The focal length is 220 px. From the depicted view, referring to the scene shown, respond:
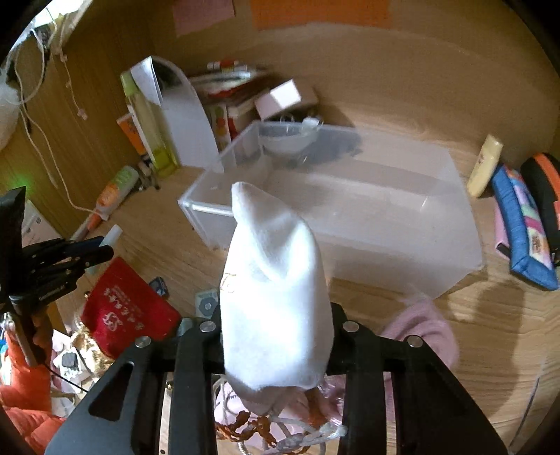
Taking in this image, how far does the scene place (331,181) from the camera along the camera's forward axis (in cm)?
28.3

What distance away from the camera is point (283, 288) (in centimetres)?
6.5

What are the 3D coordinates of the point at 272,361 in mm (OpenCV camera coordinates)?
(-1, 41, 60)

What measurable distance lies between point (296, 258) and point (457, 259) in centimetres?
12.7

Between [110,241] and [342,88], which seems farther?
[342,88]

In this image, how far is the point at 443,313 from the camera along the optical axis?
14.9 cm

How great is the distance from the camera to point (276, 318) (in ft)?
0.211

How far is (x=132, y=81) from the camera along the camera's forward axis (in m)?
0.221

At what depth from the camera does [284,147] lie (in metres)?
0.282

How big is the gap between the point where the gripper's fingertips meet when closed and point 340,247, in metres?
0.055

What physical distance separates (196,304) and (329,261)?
0.426ft

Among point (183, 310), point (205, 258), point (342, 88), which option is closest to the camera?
point (183, 310)

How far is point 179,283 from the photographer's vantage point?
0.216m

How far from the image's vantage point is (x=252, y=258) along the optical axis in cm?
7.0

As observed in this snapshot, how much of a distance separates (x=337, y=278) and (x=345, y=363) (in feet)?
0.450

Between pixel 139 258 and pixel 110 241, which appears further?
pixel 139 258

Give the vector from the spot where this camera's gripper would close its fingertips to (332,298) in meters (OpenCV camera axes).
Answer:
(0.049, 0.023, 0.055)

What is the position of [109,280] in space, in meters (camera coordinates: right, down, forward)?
(-0.135, 0.039, 0.132)

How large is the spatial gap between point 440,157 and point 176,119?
38.3cm

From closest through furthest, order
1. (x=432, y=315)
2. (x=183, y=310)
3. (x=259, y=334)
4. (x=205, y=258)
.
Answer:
(x=259, y=334) < (x=432, y=315) < (x=183, y=310) < (x=205, y=258)

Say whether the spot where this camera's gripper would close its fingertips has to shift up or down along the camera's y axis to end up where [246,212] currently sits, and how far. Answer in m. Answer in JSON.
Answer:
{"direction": "up", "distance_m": 0.043}

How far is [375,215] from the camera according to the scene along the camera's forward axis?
9.25 inches

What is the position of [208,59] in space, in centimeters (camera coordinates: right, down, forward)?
(-13.0, -33.0, 29.9)

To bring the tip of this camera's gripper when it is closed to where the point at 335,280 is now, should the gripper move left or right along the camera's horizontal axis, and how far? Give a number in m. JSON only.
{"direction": "right", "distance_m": 0.054}

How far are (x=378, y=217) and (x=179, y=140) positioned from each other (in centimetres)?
33.5

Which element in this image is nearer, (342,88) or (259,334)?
(259,334)

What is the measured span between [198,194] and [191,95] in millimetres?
152
